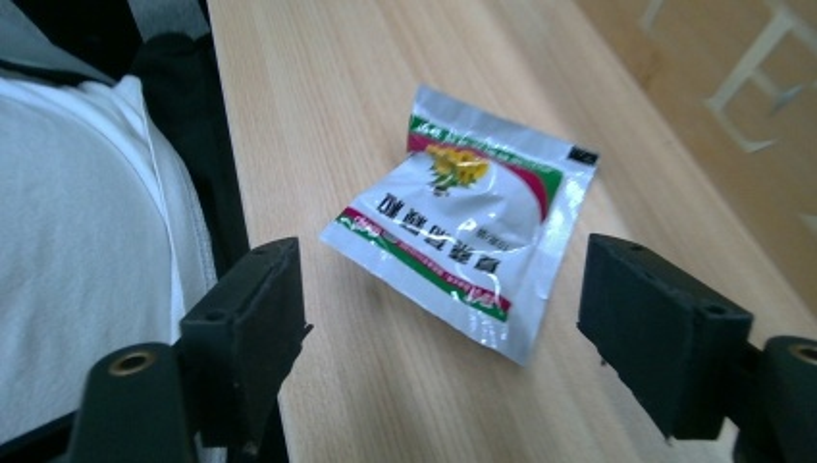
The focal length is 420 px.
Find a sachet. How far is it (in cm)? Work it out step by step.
Position in the image: (463, 224)
Opposite edges: (376, 185), (560, 259)
Apparent size = √((560 − 376)² + (259 − 185)²) = 198 px
Real size ≈ 6.6 cm
Distance = focal length × real size ÷ apparent size = 420 × 6.6 ÷ 198 = 14.0 cm
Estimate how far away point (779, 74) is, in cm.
11.6
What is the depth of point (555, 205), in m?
0.14
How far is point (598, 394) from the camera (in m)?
0.12
